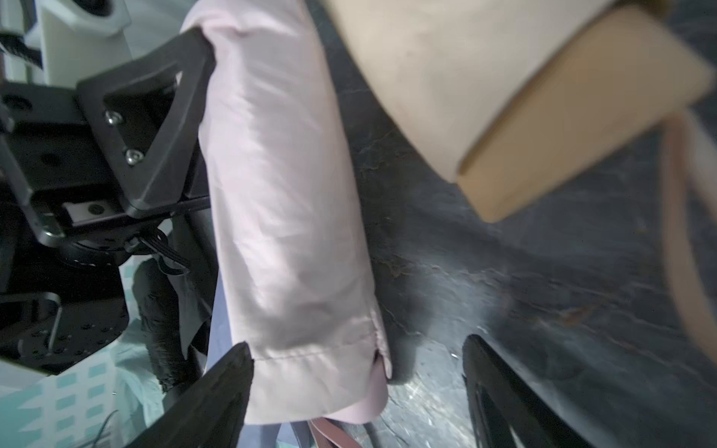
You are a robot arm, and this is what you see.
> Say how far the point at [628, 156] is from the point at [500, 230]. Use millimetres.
42
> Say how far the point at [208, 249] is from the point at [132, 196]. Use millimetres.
172
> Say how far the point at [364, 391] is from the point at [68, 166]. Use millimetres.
167
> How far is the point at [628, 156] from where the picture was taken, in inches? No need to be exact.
3
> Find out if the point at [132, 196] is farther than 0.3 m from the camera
no
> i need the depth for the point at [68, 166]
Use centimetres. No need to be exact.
11
